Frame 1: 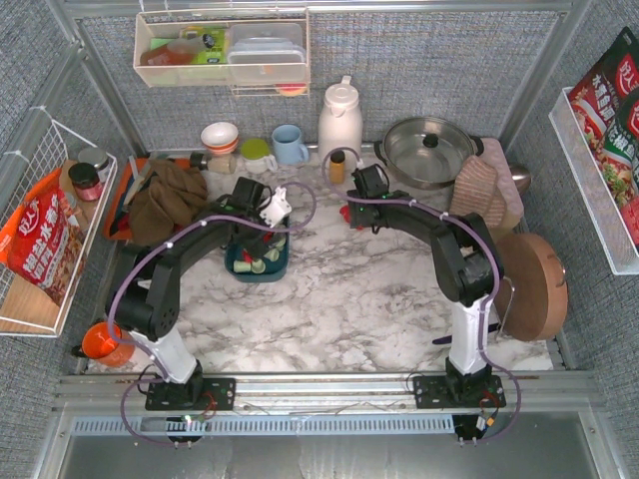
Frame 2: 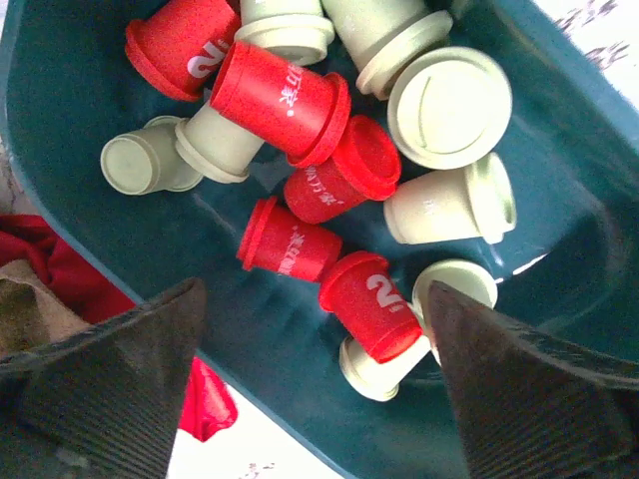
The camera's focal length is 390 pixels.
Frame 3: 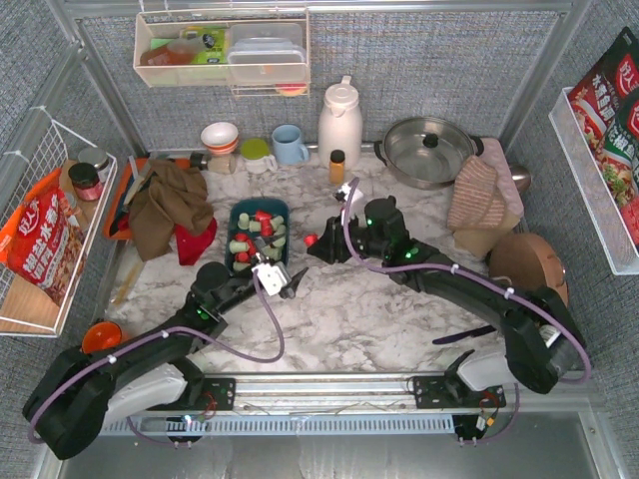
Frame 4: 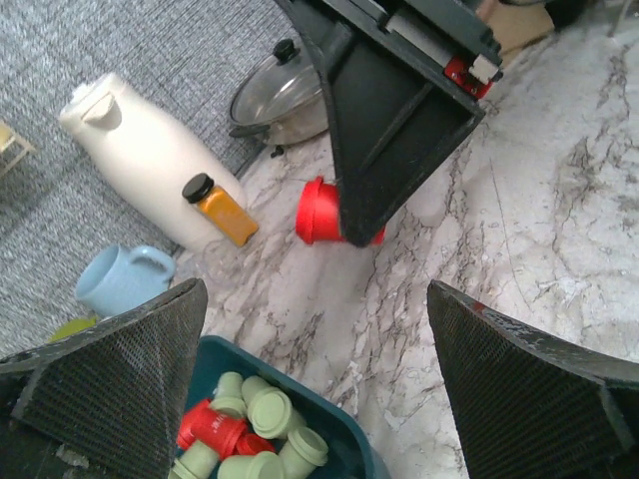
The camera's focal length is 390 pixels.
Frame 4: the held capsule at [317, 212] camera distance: 185 millimeters
